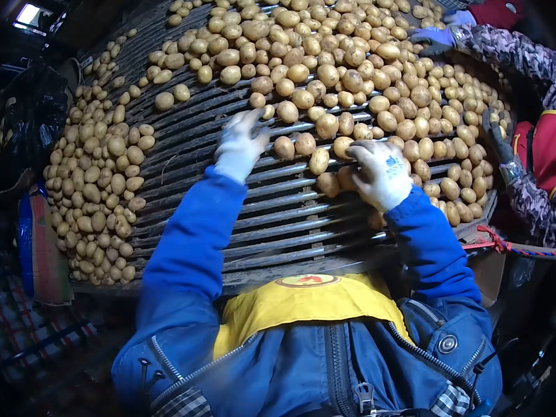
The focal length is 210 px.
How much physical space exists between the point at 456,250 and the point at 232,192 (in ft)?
1.220

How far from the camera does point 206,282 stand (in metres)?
0.305

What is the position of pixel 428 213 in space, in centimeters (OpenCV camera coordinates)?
(22.0, 0.7, 25.5)

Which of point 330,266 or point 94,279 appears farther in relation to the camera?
point 94,279

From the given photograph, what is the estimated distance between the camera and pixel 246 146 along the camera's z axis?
1.132 ft

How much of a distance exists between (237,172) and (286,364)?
28.8cm

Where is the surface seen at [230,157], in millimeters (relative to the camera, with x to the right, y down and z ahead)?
(-79, -86, 344)

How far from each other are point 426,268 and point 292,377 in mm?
251

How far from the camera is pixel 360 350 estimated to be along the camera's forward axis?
0.438ft

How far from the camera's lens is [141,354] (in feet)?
0.437

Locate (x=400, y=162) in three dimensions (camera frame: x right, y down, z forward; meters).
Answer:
(0.196, -0.074, 0.296)

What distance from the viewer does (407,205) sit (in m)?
0.266

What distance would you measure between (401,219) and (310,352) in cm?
22.5

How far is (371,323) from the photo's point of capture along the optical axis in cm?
15.8

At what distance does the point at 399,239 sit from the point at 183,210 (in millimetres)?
342

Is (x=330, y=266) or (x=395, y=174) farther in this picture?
(x=330, y=266)

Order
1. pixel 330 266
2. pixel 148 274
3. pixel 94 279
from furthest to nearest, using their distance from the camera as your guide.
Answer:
pixel 94 279
pixel 330 266
pixel 148 274

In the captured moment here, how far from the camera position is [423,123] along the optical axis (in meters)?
0.385

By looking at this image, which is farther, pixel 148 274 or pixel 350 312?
pixel 148 274

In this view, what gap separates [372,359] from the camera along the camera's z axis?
0.125 meters

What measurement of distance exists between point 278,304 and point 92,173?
2.086 ft

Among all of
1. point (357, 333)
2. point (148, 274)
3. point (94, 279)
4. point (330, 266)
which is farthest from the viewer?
point (94, 279)

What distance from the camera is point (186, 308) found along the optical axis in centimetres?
22.7
